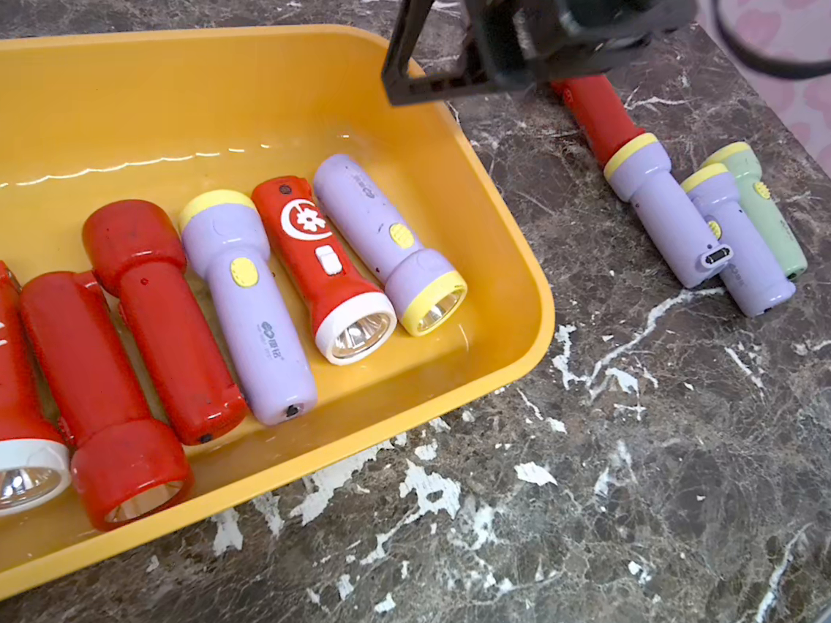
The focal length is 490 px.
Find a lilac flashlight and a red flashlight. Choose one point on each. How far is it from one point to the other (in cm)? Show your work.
Lilac flashlight: pixel (222, 225), depth ≈ 26.6 cm
Red flashlight: pixel (134, 246), depth ≈ 24.8 cm
Gap across the image ≈ 4.1 cm
Depth gap = 26.6 - 24.8 = 1.8 cm
Straight-line distance = √(gap across the image² + depth gap²) = √(4.1² + 1.8²) = 4.5 cm
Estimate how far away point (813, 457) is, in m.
0.367
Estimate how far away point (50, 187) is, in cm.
29.2
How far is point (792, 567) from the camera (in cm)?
32.5
